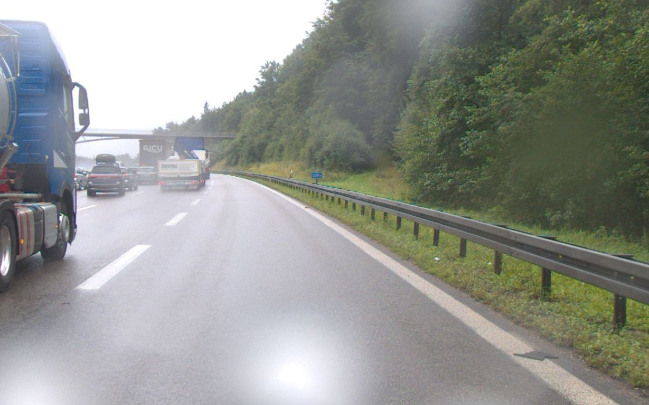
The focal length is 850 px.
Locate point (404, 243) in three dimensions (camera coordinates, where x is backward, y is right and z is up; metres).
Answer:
(-16.40, 1.52, -0.75)

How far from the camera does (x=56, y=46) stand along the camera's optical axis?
523 inches

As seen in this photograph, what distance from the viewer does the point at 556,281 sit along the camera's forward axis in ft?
37.9

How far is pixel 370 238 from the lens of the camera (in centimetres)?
1883

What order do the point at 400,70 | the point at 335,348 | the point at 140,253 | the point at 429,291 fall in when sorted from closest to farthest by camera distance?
1. the point at 335,348
2. the point at 429,291
3. the point at 140,253
4. the point at 400,70

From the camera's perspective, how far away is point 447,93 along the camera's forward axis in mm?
33924

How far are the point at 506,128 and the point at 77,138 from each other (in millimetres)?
15003

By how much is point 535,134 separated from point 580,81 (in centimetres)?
349

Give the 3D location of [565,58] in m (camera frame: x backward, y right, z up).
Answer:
(-25.46, 7.12, 4.06)

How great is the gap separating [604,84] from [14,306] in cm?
1721

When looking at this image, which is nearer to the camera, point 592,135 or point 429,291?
point 429,291

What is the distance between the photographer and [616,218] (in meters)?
24.5

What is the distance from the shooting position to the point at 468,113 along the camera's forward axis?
32315 millimetres

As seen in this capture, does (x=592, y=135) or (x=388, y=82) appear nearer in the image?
(x=592, y=135)

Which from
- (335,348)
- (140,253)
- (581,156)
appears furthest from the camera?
(581,156)

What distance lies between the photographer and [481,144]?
28.7 meters

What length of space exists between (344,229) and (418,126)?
20.2 meters

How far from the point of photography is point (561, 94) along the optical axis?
74.4 ft

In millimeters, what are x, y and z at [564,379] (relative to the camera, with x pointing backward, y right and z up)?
(-6431, 1760, -1237)

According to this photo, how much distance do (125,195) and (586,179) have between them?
1405 inches

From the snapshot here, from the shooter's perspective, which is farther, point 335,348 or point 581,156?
point 581,156

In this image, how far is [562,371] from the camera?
21.8 ft

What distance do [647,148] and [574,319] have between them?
1533 cm
